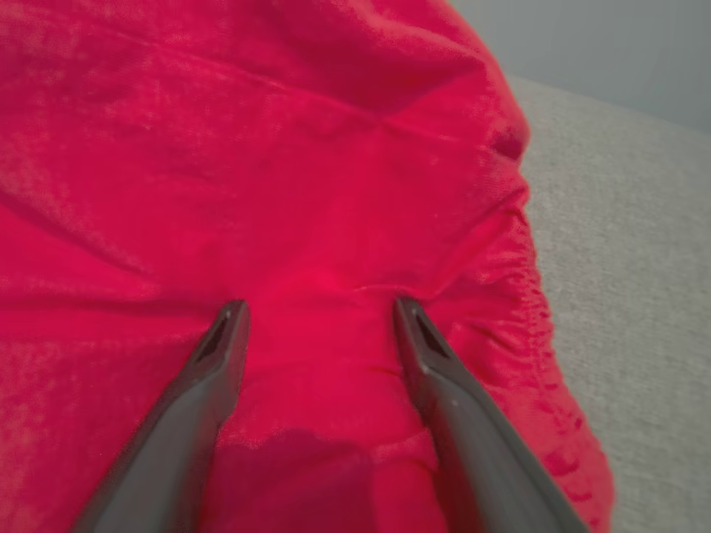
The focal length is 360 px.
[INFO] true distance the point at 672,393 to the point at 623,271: 5.2 centimetres
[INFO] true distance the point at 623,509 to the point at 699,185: 18.5 centimetres
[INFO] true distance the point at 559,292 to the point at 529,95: 14.6 centimetres
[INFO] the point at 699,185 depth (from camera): 20.4 centimetres
